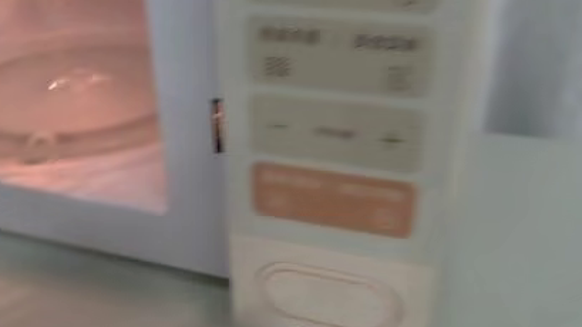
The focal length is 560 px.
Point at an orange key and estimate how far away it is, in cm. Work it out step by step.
Location: (330, 202)
Edges: (253, 187), (413, 211)
Apparent size = sqrt((413 - 253)^2 + (211 - 187)^2) = 162 px
True size: about 5.7 cm
Distance = focal length * true size / apparent size = 560 * 5.7 / 162 = 19.7 cm
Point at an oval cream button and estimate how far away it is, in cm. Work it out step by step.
Location: (330, 299)
Edges: (263, 284), (400, 314)
Apparent size = sqrt((400 - 263)^2 + (314 - 284)^2) = 140 px
True size: about 5.5 cm
Distance = focal length * true size / apparent size = 560 * 5.5 / 140 = 22.0 cm
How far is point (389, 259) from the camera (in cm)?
20.2
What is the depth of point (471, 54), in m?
0.16
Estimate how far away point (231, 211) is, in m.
0.21
